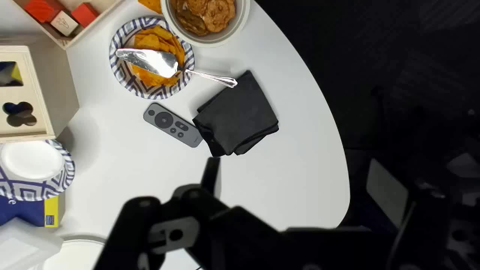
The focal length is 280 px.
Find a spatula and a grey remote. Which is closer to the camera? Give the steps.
Spatula: at (150, 62), depth ≈ 52.7 cm
Grey remote: at (172, 125), depth ≈ 61.0 cm
Comparison: 52.7 < 61.0
Closer to the camera: spatula
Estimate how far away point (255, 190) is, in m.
0.753
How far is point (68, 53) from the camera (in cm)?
50.3
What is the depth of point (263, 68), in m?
0.606
